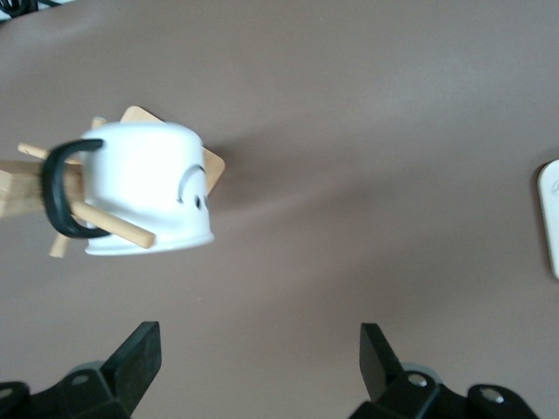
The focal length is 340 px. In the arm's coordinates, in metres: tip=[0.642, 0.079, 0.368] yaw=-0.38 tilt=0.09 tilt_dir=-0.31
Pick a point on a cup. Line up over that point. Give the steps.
Cup: at (144, 188)
Spot straight below the gripper: (254, 233)
Error right in the image ≈ -0.075 m
Error up in the image ≈ 0.075 m
Image right, in the arm's axes = (cos(yaw), sin(yaw)) = (cos(-0.38), sin(-0.38)) = (0.929, -0.371)
Image up, in the arm's axes = (-sin(yaw), cos(yaw)) = (0.371, 0.929)
Move = error right · image right + error up · image up = -0.075 · (0.929, -0.371) + 0.075 · (0.371, 0.929) = (-0.042, 0.098) m
New position = tip + move = (0.642, 0.079) + (-0.042, 0.098) = (0.600, 0.177) m
Length of the move = √((-0.042)² + 0.098²) = 0.107 m
Lined up to begin with (within 0.02 m)? 0.107 ≥ 0.02, so no
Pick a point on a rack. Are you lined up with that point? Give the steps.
Rack: at (26, 188)
Spot straight below the gripper: (254, 233)
Error right in the image ≈ -0.133 m
Error up in the image ≈ 0.076 m
Image right, in the arm's axes = (cos(yaw), sin(yaw)) = (cos(-0.38), sin(-0.38)) = (0.929, -0.371)
Image up, in the arm's axes = (-sin(yaw), cos(yaw)) = (0.371, 0.929)
Move = error right · image right + error up · image up = -0.133 · (0.929, -0.371) + 0.076 · (0.371, 0.929) = (-0.095, 0.120) m
New position = tip + move = (0.642, 0.079) + (-0.095, 0.120) = (0.547, 0.199) m
Length of the move = √((-0.095)² + 0.120²) = 0.153 m
Lined up (within 0.02 m)? 0.153 ≥ 0.02, so no
